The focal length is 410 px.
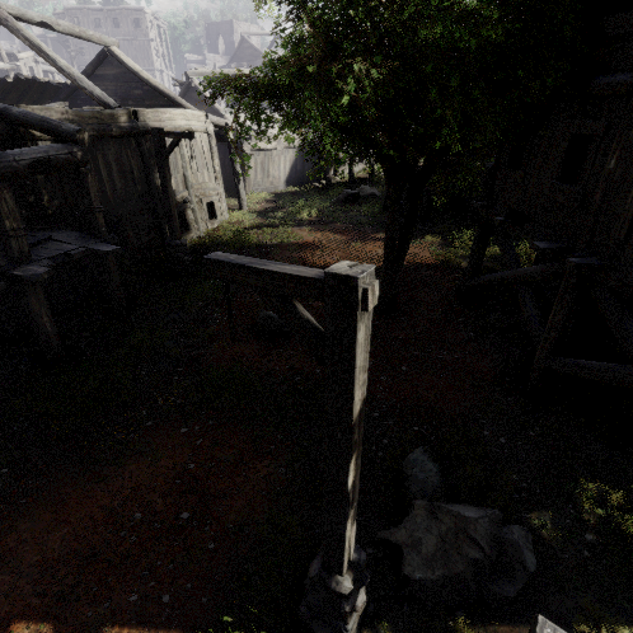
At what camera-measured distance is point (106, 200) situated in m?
14.3

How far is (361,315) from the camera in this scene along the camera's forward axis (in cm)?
309

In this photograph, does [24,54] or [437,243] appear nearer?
[437,243]

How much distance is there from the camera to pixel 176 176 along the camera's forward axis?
1754cm

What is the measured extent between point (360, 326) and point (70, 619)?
580cm

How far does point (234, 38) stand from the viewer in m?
64.1

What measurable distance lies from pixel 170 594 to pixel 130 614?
53 centimetres

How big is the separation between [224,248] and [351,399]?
15328mm

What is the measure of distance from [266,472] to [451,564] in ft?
11.4

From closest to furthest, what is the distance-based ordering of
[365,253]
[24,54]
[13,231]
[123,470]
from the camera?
[123,470]
[13,231]
[365,253]
[24,54]

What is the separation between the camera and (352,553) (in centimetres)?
456

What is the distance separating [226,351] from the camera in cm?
1091

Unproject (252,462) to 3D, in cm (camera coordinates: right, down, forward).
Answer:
(-120, 279, 757)

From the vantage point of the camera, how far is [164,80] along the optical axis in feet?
176

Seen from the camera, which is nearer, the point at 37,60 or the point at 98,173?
the point at 98,173

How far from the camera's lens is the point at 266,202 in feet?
80.0

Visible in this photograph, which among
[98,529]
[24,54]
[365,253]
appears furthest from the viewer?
[24,54]

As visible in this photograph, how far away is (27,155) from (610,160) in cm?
1168

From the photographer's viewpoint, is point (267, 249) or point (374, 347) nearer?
point (374, 347)

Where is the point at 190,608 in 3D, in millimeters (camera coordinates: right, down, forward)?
(-1717, 3994, 5330)

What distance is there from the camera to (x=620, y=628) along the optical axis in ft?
15.5

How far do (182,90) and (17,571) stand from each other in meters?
27.4

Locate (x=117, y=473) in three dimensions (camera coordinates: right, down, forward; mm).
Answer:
(-3639, 2911, 7385)
